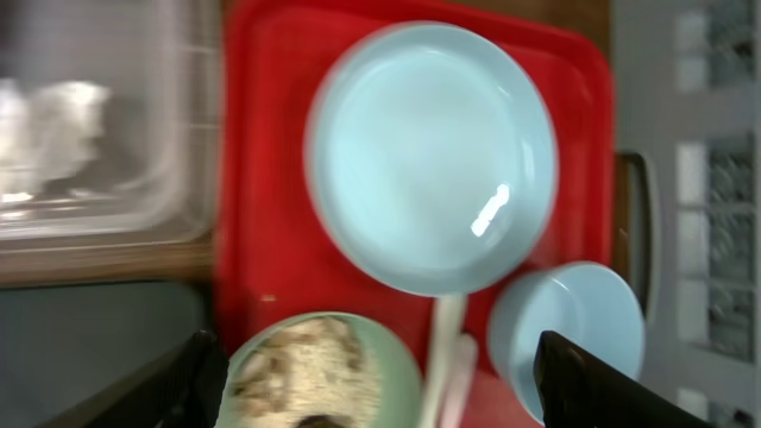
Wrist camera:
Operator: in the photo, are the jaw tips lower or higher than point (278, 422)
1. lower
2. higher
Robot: 2
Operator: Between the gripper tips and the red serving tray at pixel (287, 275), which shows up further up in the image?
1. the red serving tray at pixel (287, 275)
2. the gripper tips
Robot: 1
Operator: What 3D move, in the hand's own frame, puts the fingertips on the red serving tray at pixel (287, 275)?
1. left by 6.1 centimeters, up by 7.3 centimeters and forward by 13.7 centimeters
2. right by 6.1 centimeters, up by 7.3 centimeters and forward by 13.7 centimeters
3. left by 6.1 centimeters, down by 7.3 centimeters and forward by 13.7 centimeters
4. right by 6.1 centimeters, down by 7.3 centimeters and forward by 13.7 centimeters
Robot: 3
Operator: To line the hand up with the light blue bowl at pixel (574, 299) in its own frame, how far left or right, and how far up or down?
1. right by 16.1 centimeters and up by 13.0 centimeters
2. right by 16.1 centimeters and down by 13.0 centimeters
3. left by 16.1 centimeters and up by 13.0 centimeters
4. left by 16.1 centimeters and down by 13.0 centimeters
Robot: 2
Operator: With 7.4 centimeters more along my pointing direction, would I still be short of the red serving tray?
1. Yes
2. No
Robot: 1
